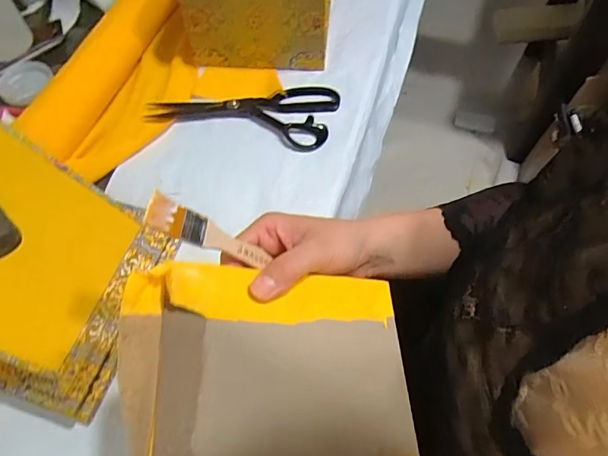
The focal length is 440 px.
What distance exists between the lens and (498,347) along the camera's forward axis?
0.868 feet

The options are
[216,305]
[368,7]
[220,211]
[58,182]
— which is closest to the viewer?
[216,305]

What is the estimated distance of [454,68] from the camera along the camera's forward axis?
1576 millimetres

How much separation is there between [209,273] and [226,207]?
229 millimetres

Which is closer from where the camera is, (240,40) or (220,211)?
(220,211)

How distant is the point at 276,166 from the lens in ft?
1.734

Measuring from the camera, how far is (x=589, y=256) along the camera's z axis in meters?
0.234

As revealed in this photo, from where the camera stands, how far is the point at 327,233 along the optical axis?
0.337m

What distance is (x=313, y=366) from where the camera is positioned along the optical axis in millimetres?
293

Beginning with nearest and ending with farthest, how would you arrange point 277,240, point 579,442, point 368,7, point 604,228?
1. point 579,442
2. point 604,228
3. point 277,240
4. point 368,7

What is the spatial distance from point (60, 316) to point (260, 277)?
21.0 cm

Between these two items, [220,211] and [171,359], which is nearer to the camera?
[171,359]

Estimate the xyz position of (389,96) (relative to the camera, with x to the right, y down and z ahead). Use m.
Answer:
(0.126, -0.193, 0.646)

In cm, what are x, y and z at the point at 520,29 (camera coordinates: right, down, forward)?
(70.9, -65.1, 144.2)

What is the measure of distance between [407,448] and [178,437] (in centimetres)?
14.8

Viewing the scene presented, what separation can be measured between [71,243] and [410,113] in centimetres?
133.4

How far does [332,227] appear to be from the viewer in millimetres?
350

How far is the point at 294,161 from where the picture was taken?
531 mm

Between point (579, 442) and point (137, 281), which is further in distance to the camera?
point (137, 281)

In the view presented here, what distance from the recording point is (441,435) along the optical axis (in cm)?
29.3

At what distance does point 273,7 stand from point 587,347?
1.586 feet

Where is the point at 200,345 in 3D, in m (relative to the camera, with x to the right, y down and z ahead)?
(-0.063, 0.071, 0.264)

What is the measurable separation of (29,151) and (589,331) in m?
0.418
